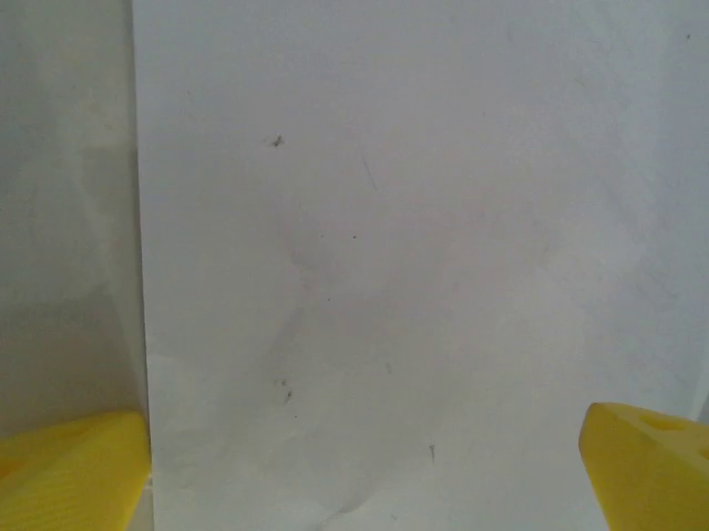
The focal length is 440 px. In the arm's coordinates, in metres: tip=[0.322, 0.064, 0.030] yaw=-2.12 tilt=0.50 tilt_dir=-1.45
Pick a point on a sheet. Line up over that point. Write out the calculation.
Sheet: pixel (424, 212)
Where the gripper would land: (338, 398)
Gap right in the picture ≈ 0.024 m
Gap up in the picture ≈ 0.045 m
Picture right, in the arm's axes = (cos(yaw), sin(yaw)) = (cos(-2.12), sin(-2.12)) = (-0.522, -0.853)
Picture up, in the arm's axes = (-sin(yaw), cos(yaw)) = (0.853, -0.522)
Move = gap right × picture right + gap up × picture up = 0.024 × (-0.522, -0.853) + 0.045 × (0.853, -0.522) = (0.026, -0.044) m
Goal = tip + move = (0.322, 0.064) + (0.026, -0.044) = (0.348, 0.020) m
Length of the move = √(0.026² + (-0.044)²) = 0.051 m
Lined up before moving (within 0.02 m)? 0.051 ≥ 0.02, so no
